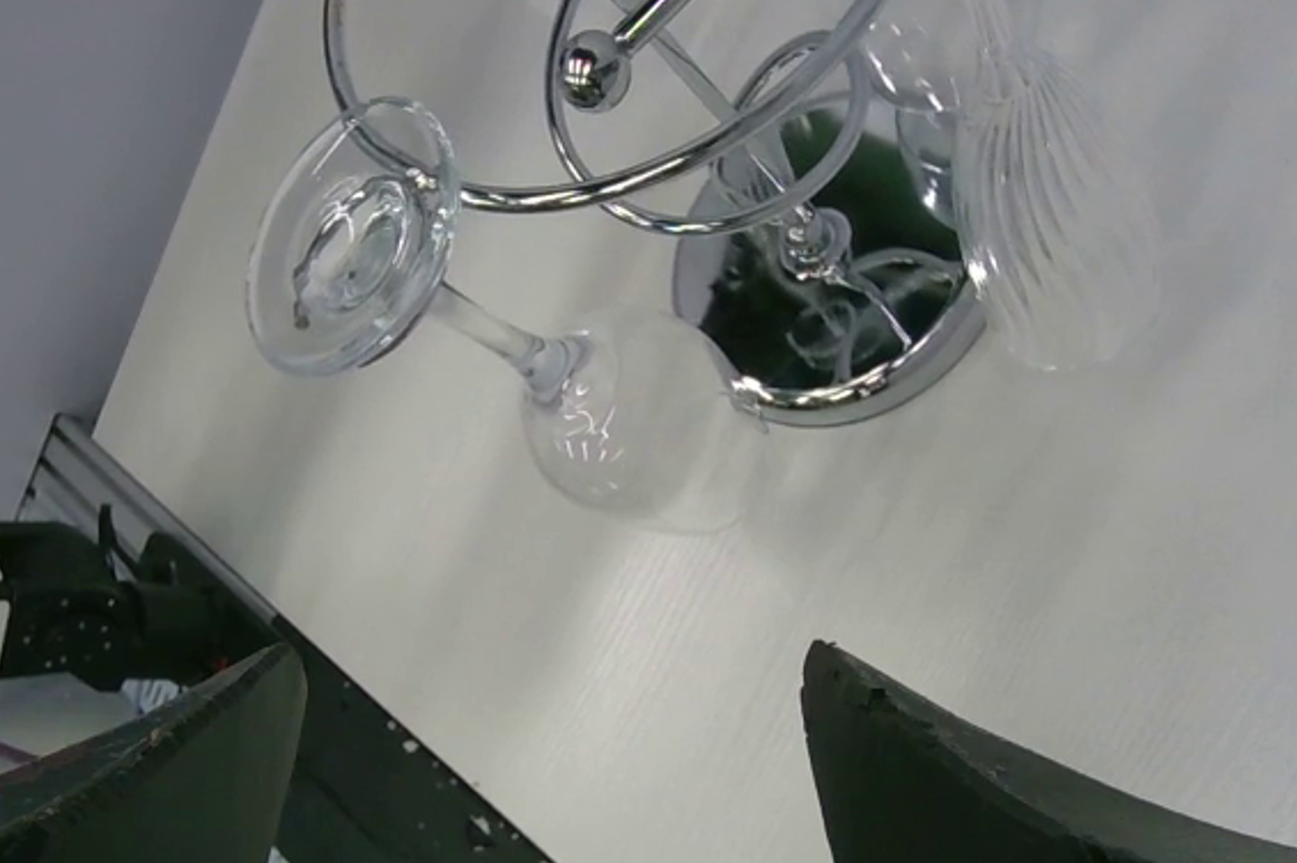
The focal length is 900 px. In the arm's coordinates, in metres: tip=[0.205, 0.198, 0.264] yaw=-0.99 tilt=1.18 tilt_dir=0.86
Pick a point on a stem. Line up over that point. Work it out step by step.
Stem: pixel (545, 363)
Spot straight below the gripper: (909, 709)
Offset right in the image ≈ -0.061 m
Offset up in the image ≈ 0.100 m
Image right, in the arm's axes = (cos(yaw), sin(yaw)) = (cos(-0.99), sin(-0.99)) = (0.549, -0.836)
Image up, in the arm's axes = (-sin(yaw), cos(yaw)) = (0.836, 0.549)
Move = offset right × image right + offset up × image up = -0.061 × (0.549, -0.836) + 0.100 × (0.836, 0.549) = (0.050, 0.106) m
New position = tip + move = (0.205, 0.198) + (0.050, 0.106) = (0.255, 0.304) m
Length of the move = √(0.050² + 0.106²) = 0.117 m
Lined up before moving (within 0.02 m)? 0.117 ≥ 0.02, so no
